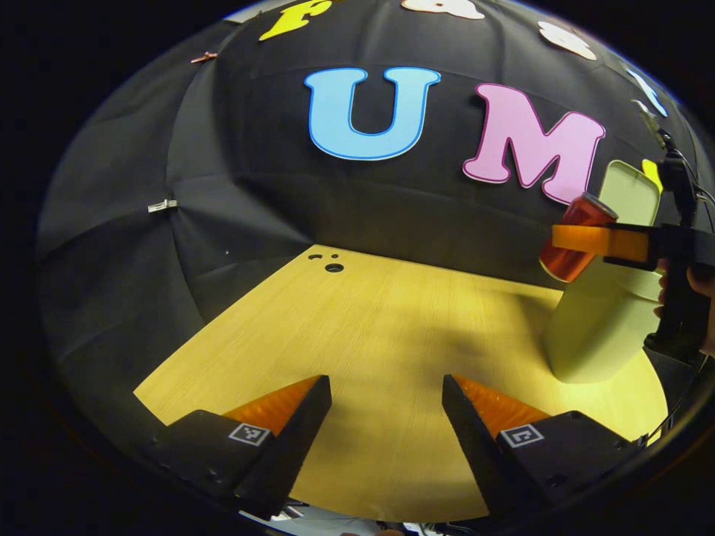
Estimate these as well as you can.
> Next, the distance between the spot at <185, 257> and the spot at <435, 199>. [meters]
Close to 0.773 m.
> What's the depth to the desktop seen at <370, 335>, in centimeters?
About 44.1 cm.
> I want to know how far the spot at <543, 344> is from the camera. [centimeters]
The spot at <543, 344> sits about 38.6 cm away.
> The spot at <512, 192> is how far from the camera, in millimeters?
Around 463 mm.
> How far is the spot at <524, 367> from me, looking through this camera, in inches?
Looks like 13.3 in.
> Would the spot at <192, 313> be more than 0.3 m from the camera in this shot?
Yes
